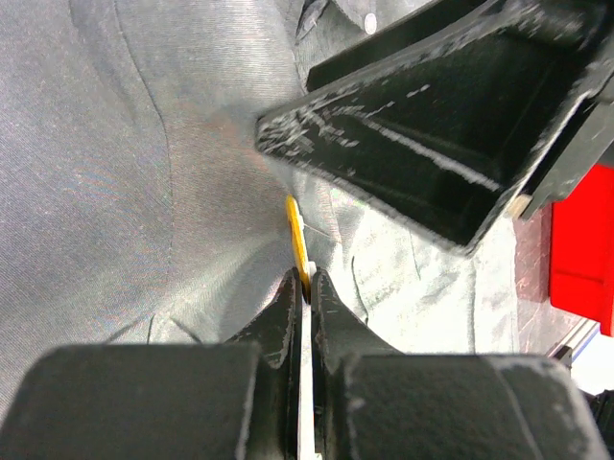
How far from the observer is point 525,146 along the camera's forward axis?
10.3 centimetres

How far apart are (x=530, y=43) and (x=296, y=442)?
0.108 m

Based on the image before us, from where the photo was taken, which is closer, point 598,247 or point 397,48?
point 397,48

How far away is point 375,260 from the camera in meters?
0.284

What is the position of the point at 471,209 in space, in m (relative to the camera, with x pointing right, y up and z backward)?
(0.049, 0.007, -0.116)

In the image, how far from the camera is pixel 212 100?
195 mm

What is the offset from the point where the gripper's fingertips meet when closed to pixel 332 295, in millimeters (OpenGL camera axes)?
(8, -1, 33)

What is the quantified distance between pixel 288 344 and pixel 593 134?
0.102 meters

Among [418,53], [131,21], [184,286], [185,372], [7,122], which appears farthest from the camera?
[184,286]

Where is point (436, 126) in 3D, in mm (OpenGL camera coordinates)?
(37, 31, -111)

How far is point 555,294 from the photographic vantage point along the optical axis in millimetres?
502

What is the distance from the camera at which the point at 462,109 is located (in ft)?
0.350

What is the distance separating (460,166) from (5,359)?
19.6 centimetres

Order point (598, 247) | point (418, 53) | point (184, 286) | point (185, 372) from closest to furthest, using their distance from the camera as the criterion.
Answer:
point (185, 372) → point (418, 53) → point (184, 286) → point (598, 247)

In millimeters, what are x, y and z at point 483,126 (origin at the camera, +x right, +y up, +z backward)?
(49, 30, -108)

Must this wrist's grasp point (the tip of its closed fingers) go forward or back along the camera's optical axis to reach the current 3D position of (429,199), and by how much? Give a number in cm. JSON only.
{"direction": "back", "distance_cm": 2.6}

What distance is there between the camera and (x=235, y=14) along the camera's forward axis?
0.640 ft

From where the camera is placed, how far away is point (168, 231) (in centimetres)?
19.2

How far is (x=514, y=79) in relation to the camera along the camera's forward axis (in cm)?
9.9

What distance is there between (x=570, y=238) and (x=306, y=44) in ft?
1.379

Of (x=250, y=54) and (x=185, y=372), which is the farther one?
(x=250, y=54)

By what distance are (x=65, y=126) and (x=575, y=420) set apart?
0.190m

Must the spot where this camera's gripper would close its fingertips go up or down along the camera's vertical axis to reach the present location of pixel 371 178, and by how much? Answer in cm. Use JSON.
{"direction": "up", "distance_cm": 3.6}

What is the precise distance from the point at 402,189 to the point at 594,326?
0.743 meters

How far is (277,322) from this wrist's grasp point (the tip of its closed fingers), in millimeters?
56

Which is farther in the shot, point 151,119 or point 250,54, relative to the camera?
point 250,54

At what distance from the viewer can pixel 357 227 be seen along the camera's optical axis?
0.876 feet
